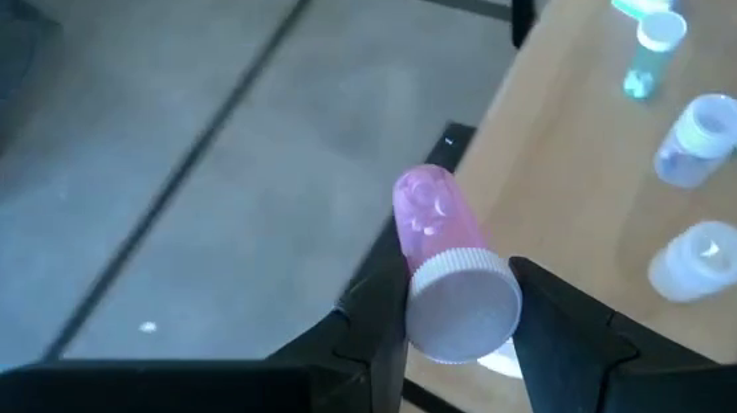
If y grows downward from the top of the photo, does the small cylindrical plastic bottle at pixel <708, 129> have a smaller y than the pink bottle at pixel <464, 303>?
Yes.
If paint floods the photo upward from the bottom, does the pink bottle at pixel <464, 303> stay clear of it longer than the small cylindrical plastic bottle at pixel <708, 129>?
No.
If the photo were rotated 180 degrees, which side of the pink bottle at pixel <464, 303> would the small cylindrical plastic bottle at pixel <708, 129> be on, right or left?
Left.
